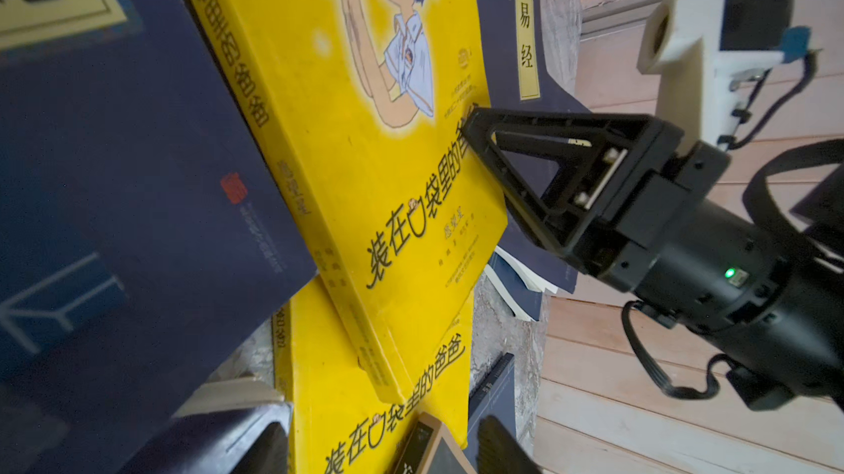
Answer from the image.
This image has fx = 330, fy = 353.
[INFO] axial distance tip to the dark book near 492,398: 152 mm
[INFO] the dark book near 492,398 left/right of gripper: right
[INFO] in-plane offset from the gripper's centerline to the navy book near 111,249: 59 mm left, 54 mm up
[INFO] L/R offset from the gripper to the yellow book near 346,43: 12 mm left
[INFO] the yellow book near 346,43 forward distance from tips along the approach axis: 61 mm
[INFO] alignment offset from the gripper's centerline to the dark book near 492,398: 101 mm right, 171 mm down
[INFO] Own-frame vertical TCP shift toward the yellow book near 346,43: up
